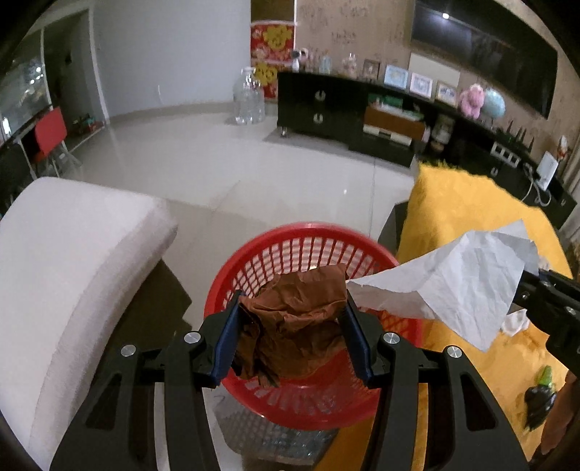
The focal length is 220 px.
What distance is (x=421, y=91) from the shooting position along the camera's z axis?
32.66 inches

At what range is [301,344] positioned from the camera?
0.338 feet

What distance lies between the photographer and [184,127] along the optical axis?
4.821ft

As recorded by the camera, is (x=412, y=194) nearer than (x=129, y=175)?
Yes

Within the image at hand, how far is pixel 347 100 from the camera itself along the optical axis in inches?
38.77

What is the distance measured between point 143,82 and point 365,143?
235.4 cm

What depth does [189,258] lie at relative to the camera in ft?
2.316

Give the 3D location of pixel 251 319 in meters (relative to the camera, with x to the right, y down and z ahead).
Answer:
(-0.019, 0.039, 0.105)

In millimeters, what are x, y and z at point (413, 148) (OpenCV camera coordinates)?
(745, -565, 1125)

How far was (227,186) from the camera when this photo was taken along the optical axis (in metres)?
0.956

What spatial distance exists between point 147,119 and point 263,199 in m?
1.994

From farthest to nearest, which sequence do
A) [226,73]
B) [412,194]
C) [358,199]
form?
[226,73]
[358,199]
[412,194]

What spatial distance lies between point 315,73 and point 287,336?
1238mm

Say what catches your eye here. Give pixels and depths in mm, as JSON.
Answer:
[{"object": "red basket", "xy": [254, 250], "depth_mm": 232}, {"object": "brown wrapper", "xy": [297, 322], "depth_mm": 94}]

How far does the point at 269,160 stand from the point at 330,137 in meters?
0.458

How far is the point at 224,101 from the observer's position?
1623 mm

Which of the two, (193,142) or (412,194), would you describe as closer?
(412,194)

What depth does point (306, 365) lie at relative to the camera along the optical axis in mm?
105
